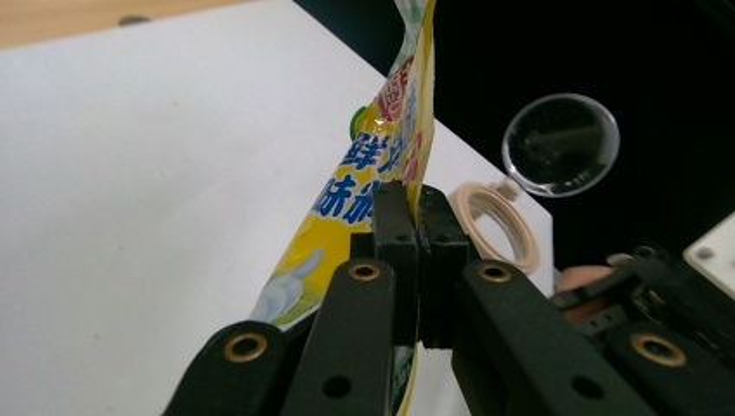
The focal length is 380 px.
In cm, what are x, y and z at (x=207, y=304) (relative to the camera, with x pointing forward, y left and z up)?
(22.5, 9.6, -5.7)

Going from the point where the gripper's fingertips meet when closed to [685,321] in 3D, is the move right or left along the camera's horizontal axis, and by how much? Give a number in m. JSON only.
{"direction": "right", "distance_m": 0.152}

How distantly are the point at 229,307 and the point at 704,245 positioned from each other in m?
0.250

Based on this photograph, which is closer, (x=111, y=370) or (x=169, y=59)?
(x=111, y=370)

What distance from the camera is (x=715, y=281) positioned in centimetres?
16.5

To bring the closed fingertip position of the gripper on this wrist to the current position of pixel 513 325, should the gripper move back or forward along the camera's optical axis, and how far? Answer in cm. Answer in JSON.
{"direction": "back", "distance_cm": 5.2}

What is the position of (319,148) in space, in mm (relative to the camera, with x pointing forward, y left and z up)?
(368, 47, 59)

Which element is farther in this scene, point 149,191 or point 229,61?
point 229,61

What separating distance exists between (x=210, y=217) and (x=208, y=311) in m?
0.068

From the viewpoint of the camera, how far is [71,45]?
281 millimetres

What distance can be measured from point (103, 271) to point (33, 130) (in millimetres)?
105

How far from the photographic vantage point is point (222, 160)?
0.295 m

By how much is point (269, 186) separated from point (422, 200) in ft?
0.730

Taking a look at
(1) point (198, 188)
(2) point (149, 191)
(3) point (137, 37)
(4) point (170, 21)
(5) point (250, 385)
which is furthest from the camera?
(4) point (170, 21)

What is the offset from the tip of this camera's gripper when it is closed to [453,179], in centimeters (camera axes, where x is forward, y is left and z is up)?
(36.2, -9.8, 3.8)

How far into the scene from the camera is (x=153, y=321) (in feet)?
0.668

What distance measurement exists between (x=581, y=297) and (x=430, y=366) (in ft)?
0.404

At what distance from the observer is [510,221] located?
301 mm

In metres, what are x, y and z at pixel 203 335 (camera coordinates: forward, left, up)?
(0.214, 0.094, -0.073)

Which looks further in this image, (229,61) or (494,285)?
(229,61)

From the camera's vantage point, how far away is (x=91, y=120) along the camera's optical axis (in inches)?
9.99

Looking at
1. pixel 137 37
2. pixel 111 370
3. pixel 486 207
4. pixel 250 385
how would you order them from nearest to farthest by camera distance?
pixel 250 385, pixel 111 370, pixel 486 207, pixel 137 37

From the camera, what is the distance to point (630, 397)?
4.7cm

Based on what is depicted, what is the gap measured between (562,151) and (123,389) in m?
0.322

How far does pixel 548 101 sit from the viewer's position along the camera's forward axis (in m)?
0.277

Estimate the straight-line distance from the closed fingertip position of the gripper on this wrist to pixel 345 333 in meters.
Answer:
0.058

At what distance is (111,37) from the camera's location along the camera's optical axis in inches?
12.15
